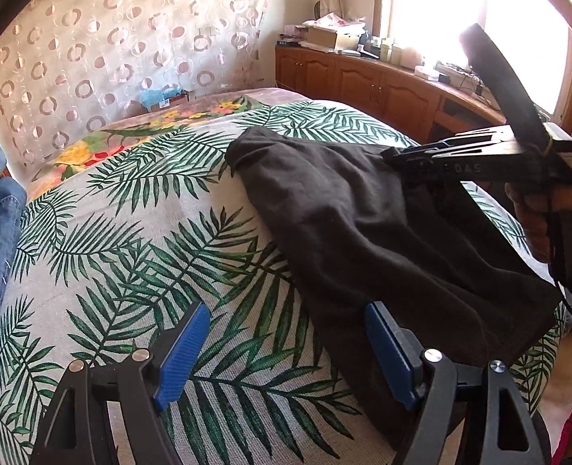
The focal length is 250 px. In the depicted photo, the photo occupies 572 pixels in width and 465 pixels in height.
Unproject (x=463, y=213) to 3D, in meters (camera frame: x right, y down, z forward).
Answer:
(0.130, -0.016, 0.147)

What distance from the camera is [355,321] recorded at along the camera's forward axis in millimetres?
113

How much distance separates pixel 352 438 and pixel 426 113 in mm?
1370

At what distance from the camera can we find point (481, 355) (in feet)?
0.282

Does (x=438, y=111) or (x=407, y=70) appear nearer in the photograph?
(x=438, y=111)

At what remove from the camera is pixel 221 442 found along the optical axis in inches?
3.22

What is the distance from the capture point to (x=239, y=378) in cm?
10.6

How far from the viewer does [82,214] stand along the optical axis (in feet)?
0.610

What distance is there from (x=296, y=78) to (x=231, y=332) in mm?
2061

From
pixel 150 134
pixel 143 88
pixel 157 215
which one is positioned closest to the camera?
pixel 157 215

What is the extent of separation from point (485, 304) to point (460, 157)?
0.315 feet

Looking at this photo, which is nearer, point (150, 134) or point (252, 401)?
point (252, 401)

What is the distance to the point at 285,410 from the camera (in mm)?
95

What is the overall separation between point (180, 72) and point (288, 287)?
200.4cm

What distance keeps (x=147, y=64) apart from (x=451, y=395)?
82.34 inches

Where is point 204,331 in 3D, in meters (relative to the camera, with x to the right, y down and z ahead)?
(-0.038, 0.046, 0.104)

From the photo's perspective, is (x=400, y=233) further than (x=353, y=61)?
No

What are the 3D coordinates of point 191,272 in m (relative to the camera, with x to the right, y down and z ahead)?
(-0.060, 0.025, 0.148)

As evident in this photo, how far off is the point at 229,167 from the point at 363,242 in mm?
154

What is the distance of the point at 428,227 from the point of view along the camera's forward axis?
15.3cm

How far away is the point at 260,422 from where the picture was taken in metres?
0.090

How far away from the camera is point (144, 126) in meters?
0.958

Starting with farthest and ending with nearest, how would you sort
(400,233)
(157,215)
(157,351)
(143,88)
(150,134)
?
1. (143,88)
2. (150,134)
3. (157,215)
4. (400,233)
5. (157,351)
